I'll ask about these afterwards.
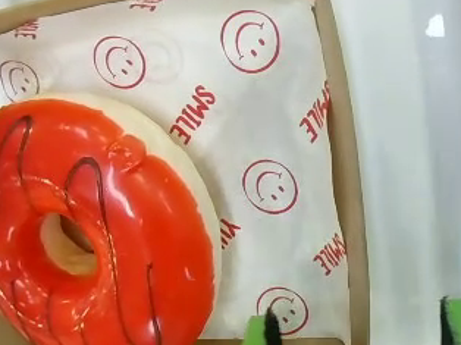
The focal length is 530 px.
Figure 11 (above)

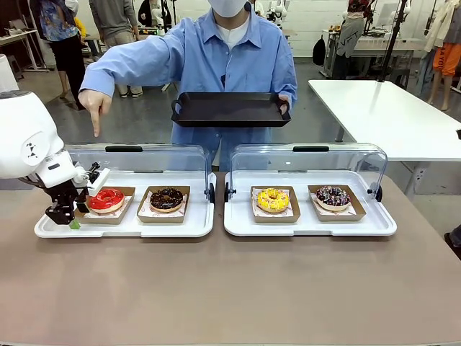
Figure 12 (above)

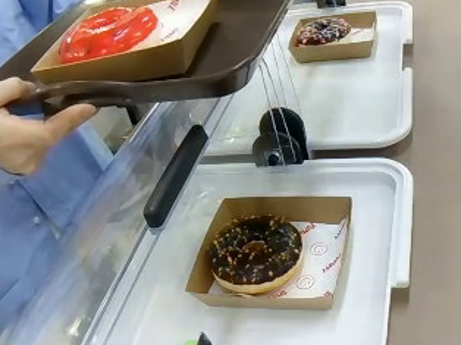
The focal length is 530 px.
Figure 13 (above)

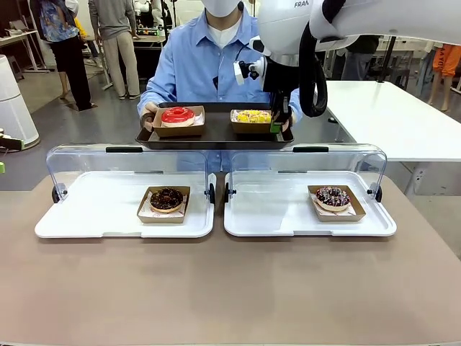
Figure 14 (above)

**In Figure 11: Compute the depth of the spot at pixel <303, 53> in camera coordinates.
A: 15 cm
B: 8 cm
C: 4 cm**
A

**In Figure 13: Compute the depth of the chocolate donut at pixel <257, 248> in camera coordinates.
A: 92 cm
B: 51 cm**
B

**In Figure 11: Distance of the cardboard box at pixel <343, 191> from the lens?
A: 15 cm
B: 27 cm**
A

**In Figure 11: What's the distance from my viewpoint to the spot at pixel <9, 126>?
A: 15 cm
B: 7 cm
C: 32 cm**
A

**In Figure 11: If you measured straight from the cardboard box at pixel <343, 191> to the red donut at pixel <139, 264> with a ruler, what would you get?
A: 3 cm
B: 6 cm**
B

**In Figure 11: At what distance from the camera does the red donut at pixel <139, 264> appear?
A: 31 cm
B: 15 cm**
B

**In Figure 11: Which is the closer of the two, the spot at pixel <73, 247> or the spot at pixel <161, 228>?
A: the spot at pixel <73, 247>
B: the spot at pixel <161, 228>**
B

